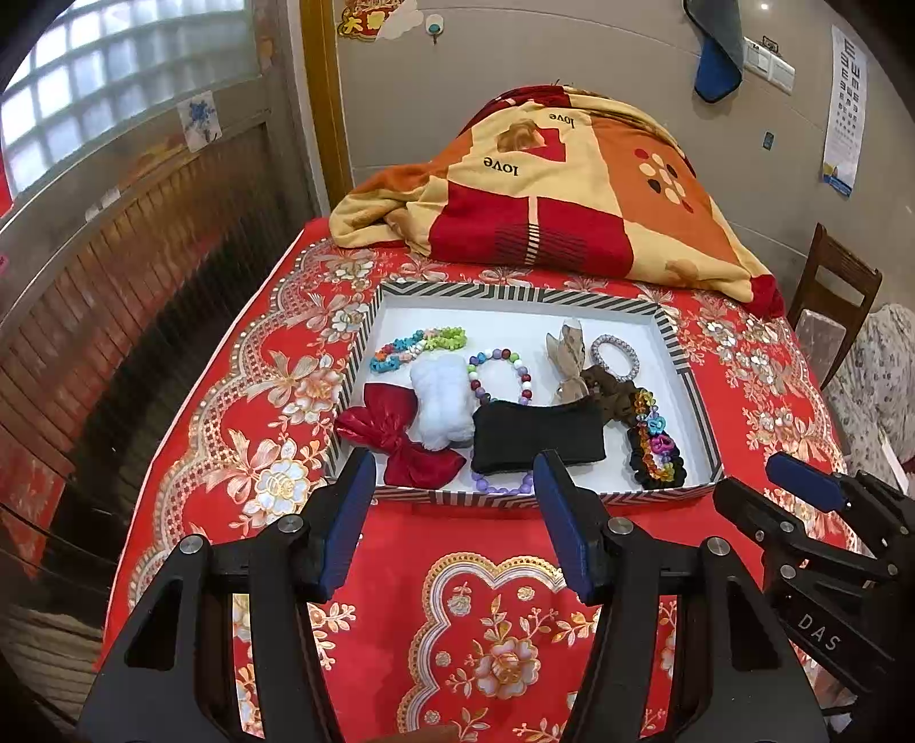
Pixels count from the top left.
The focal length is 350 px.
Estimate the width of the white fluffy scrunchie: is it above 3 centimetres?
Yes.
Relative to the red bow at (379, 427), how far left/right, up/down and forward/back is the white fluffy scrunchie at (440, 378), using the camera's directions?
Right: 4.8 centimetres, up: 3.9 centimetres and forward: 0.7 centimetres.
